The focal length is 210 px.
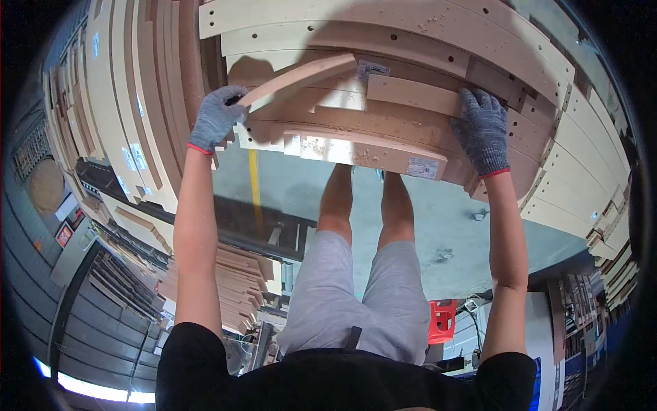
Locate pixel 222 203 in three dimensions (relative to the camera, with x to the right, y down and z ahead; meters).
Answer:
(-0.746, -0.071, 1.429)

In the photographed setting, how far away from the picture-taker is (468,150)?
0.298 metres

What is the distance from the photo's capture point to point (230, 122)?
0.305 metres

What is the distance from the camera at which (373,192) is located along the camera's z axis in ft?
4.099

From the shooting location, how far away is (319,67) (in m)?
0.284

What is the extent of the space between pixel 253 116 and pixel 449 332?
2.349 m

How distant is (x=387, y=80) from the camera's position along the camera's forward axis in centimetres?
31.1

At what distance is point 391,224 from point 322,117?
436 mm

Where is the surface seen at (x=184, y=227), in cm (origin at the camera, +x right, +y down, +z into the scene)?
(-23.6, 2.4, 30.0)

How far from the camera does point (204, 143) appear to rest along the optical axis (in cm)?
30.3

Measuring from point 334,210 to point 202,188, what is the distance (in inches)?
19.25

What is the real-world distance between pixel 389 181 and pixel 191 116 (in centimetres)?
74.5

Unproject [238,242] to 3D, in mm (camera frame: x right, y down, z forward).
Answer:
(-620, 212, 1443)

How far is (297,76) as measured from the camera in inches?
11.49

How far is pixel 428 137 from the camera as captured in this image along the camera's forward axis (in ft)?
1.256

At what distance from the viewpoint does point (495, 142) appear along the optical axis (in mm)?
254
